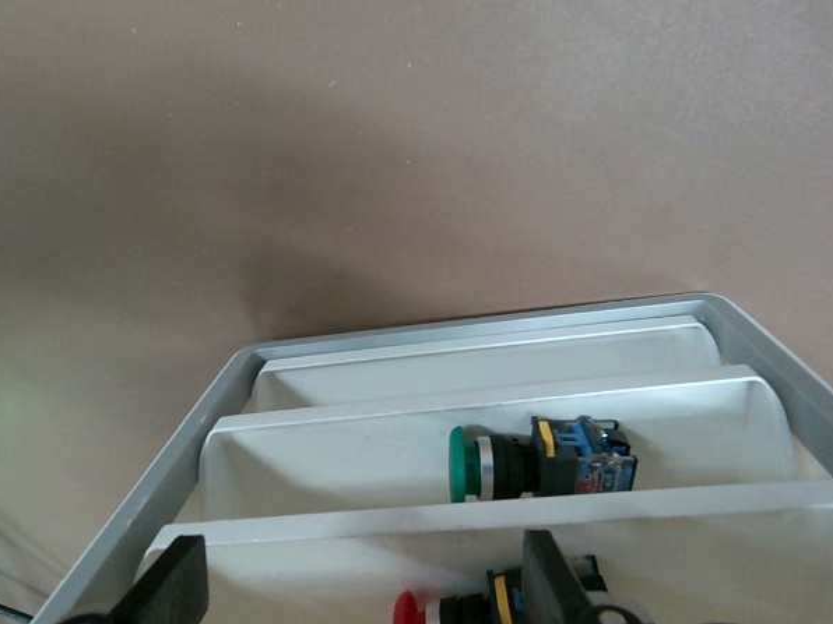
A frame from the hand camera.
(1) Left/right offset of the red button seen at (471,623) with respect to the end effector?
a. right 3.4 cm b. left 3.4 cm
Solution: a
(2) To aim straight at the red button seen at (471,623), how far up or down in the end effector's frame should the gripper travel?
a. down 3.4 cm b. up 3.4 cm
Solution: a
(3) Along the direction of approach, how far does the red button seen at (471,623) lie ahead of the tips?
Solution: 1.4 cm
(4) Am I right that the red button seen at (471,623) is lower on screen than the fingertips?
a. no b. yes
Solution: b
